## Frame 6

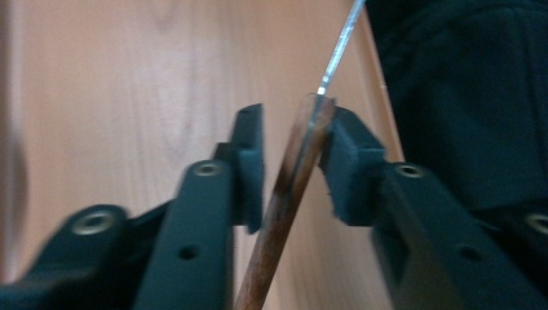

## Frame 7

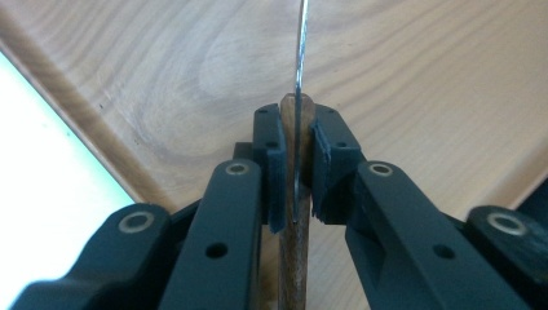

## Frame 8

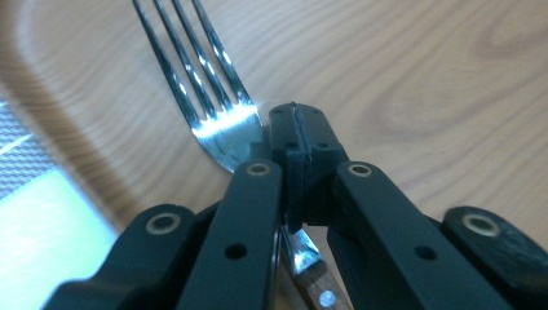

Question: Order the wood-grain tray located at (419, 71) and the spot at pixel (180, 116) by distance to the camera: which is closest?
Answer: the spot at pixel (180, 116)

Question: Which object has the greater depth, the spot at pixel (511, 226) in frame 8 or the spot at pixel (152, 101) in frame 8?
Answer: the spot at pixel (152, 101) in frame 8

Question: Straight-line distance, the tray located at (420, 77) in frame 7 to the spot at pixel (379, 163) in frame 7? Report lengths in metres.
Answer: 0.088 m

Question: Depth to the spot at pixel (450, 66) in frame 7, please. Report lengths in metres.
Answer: 0.149 m

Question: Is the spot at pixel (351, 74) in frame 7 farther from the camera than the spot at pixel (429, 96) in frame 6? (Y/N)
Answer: N

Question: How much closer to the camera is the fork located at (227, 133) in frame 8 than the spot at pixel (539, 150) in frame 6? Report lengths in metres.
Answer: 0.071 m

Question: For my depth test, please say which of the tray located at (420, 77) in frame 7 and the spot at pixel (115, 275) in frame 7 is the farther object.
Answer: the tray located at (420, 77) in frame 7

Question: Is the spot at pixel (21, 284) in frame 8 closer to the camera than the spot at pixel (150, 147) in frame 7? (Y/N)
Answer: Y

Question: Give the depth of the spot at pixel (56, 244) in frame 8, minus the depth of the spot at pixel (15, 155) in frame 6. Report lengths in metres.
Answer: -0.099 m

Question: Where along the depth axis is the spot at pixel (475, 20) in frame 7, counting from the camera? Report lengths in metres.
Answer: 0.152 m

